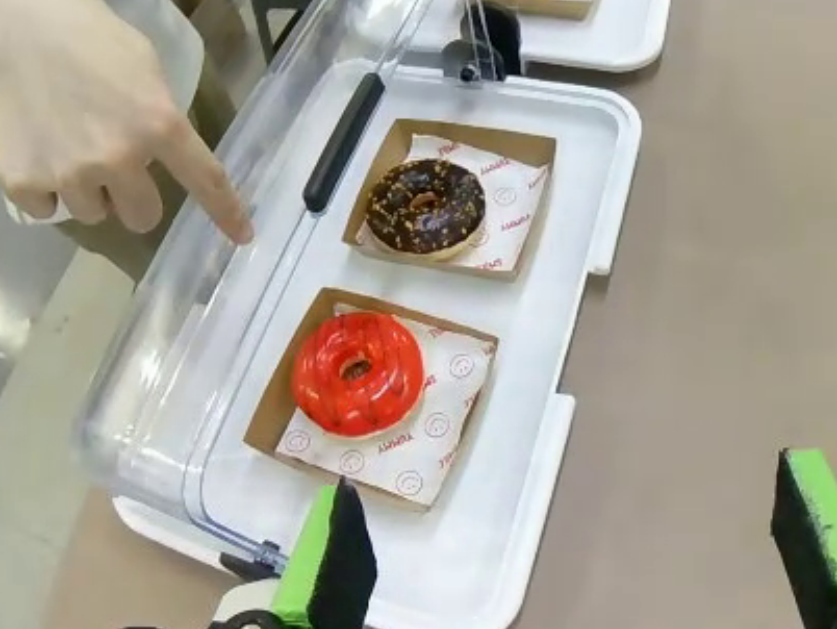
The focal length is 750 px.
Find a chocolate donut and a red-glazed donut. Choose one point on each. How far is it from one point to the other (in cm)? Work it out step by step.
Chocolate donut: pixel (429, 205), depth ≈ 57.8 cm
Red-glazed donut: pixel (361, 365), depth ≈ 51.8 cm
Difference across the image ≈ 12.4 cm
Depth difference = 57.8 - 51.8 = 6.0 cm
Total distance = √(difference across the image² + depth difference²) = √(12.4² + 6.0²) = 13.8 cm
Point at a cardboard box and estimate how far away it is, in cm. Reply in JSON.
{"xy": [531, 148], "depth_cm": 61.0}
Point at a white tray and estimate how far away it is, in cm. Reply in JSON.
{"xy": [457, 559], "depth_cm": 45.5}
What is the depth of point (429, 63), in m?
0.69
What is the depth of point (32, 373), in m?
1.55
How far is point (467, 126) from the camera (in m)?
0.62
